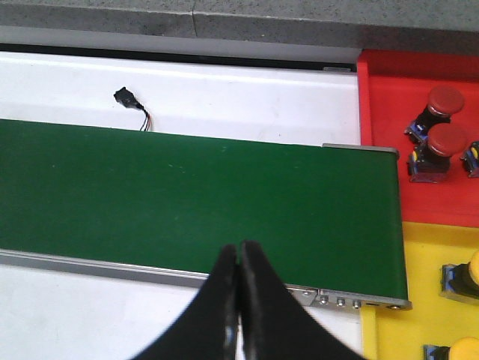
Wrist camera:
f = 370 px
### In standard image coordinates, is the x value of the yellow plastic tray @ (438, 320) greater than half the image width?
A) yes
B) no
A) yes

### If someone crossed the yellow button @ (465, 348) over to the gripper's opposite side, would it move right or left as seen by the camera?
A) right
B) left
B) left

